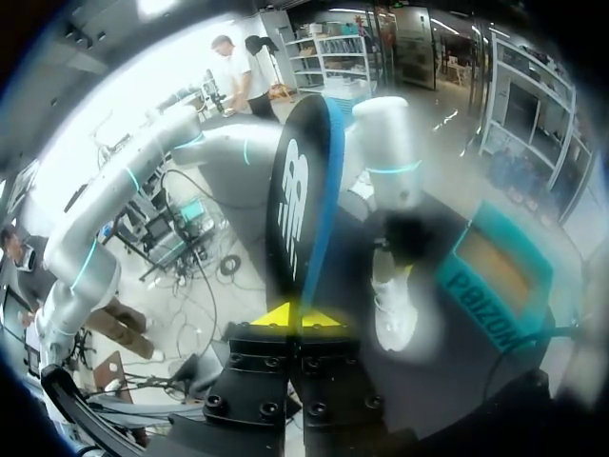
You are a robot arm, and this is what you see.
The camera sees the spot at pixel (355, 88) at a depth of 2.0 metres.
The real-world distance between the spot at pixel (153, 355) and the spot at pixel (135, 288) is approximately 1.0 metres.
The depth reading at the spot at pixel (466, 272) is 0.4 metres.
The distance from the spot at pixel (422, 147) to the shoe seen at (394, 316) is 2.6 metres.
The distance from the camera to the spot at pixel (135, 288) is 1.8 metres.
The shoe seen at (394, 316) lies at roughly 0.4 metres from the camera.
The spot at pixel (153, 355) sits 1.2 metres from the camera.
